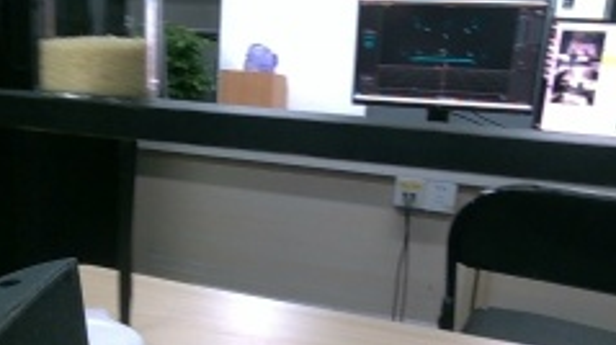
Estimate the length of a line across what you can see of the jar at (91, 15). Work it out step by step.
Real span ~ 5.8 cm
Edge pixels: (34, 15), (161, 15)
Apparent span = 161 - 34 = 127 px
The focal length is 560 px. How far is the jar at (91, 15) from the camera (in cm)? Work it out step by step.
Distance = focal length * real span / apparent span = 560 * 5.8 / 127 = 25.6 cm
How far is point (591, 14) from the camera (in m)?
4.016
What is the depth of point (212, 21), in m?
4.972
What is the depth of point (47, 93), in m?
0.268
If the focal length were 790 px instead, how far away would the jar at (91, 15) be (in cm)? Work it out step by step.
Distance = focal length * real span / apparent span = 790 * 5.8 / 127 = 36.1 cm
